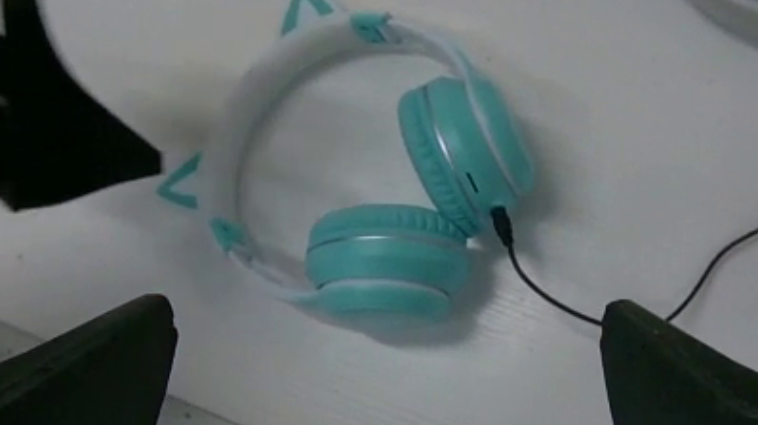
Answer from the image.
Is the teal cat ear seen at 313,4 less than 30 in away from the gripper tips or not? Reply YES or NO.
YES
